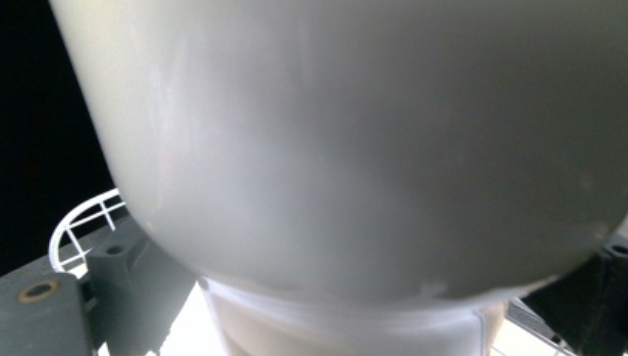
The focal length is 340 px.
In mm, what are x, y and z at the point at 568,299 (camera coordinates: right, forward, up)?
(56, 72, -27)

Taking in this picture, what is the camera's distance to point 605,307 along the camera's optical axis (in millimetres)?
67

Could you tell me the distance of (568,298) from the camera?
72 mm

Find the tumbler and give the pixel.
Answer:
(359, 130)

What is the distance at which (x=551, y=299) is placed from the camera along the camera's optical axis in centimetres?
7.6

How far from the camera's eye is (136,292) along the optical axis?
0.068 metres

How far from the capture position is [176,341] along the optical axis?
19.6cm

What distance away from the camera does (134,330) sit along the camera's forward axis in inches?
2.82

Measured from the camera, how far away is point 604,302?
0.067 meters

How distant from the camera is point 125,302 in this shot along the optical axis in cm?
6.9
